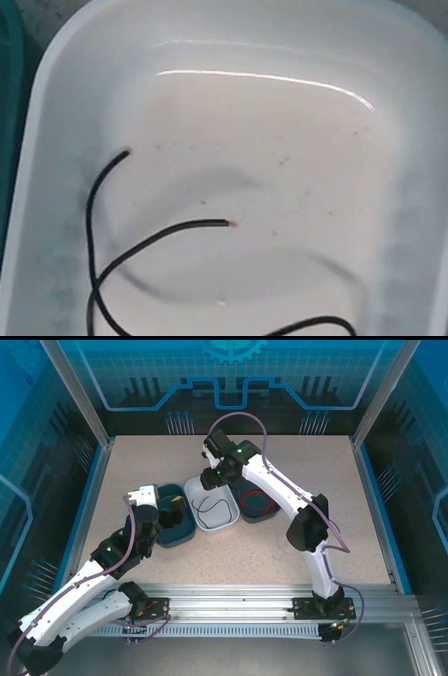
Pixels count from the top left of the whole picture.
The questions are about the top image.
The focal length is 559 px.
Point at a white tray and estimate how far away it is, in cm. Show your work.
Position in the image: (445, 64)
Endpoints: (4, 249), (446, 329)
Size in the image = sqrt((446 - 4)^2 + (329 - 249)^2) = 449 px
Physical size ≈ 16.4 cm
Depth = focal length * physical size / size in the image = 559 * 16.4 / 449 = 20.4 cm
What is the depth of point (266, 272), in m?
0.261
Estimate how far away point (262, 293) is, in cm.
26.1
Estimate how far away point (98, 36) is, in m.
0.224
